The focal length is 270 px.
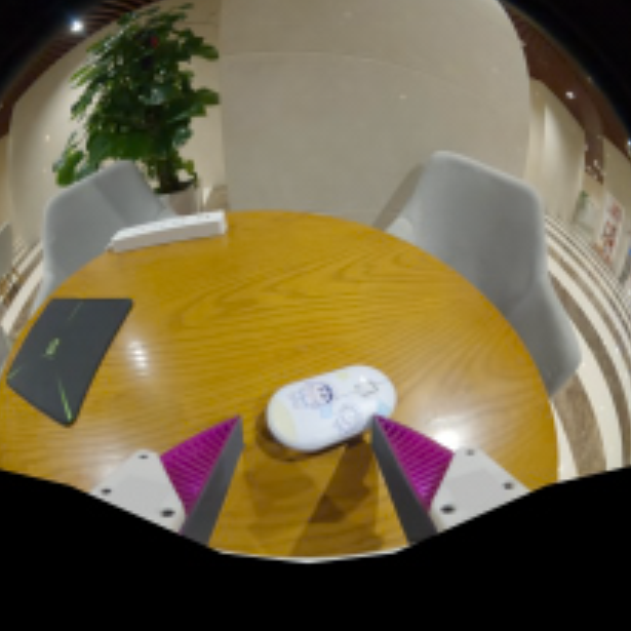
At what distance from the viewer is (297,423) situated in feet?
0.605

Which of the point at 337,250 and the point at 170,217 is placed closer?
the point at 337,250

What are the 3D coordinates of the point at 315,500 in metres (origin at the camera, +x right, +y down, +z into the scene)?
(0.001, 0.133, 0.161)

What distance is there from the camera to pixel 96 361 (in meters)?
0.231

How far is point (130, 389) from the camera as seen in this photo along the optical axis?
21.5 centimetres

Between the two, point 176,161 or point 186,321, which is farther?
point 176,161

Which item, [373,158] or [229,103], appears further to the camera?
[373,158]

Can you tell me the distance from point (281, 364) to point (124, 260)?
37.1cm

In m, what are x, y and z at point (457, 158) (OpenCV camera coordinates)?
(0.505, -0.556, 0.732)

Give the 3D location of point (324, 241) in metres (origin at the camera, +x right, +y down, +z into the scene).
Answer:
(0.015, -0.117, 0.417)

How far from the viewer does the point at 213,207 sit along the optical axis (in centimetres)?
269.7

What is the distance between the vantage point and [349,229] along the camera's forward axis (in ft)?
1.484

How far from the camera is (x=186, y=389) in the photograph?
0.223 m

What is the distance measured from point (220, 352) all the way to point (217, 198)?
323.8cm

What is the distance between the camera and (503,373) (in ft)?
0.788

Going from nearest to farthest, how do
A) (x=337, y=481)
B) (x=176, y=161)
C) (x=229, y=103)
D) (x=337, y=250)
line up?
1. (x=337, y=481)
2. (x=337, y=250)
3. (x=229, y=103)
4. (x=176, y=161)

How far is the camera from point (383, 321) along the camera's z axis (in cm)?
29.3

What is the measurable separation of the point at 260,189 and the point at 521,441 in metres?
0.955

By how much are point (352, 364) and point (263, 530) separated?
168mm

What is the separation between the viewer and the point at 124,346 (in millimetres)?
253

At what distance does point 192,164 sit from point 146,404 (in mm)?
1775

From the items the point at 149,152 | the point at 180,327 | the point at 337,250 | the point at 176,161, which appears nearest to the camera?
the point at 180,327

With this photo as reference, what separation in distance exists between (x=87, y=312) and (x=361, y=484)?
408 mm
